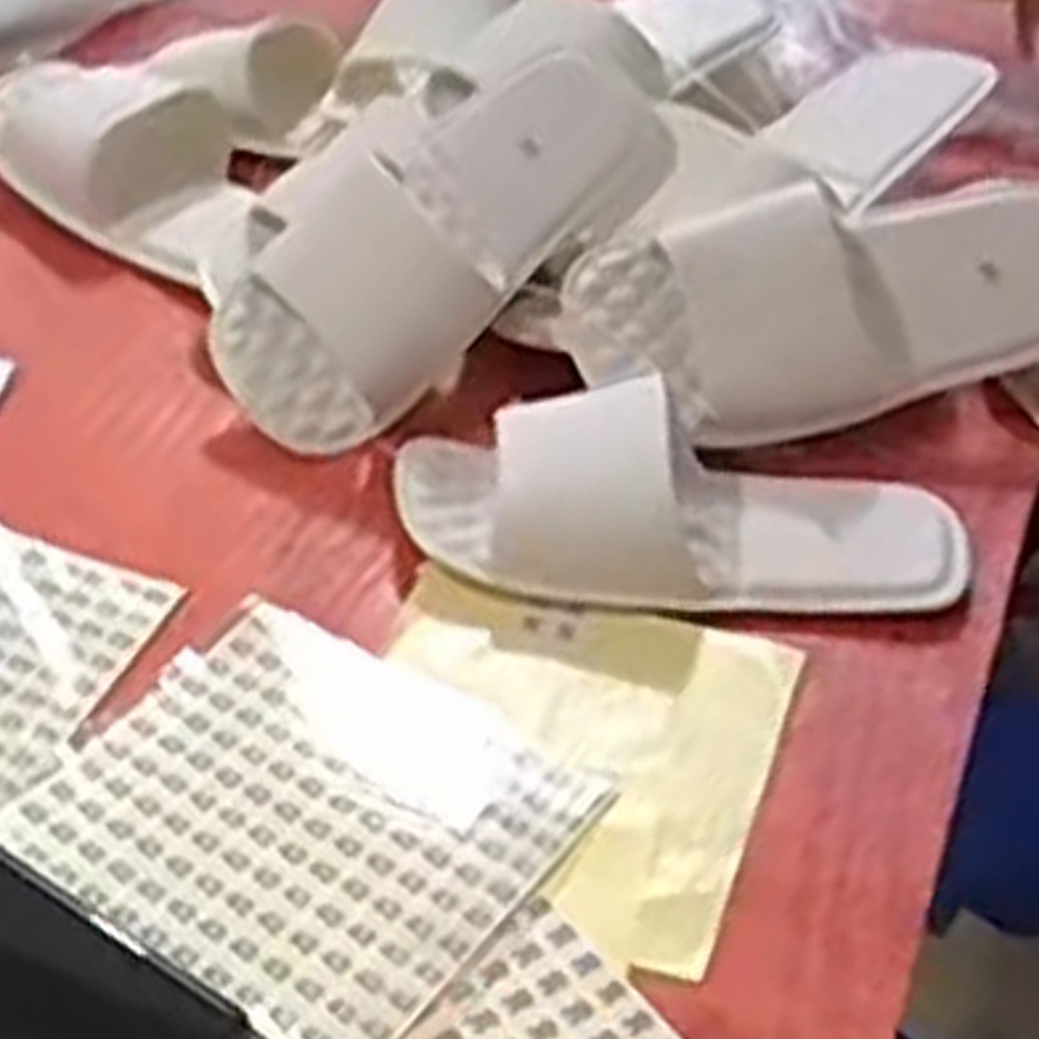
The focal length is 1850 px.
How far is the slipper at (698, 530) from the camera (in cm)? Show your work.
Opposite edges: (392, 498), (957, 512)
Real size across the view ≈ 23.2 cm
Apparent size = √((957 − 392)² + (512 − 498)²) = 565 px
Distance = focal length × real size / apparent size = 1850 × 23.2 / 565 = 76.0 cm
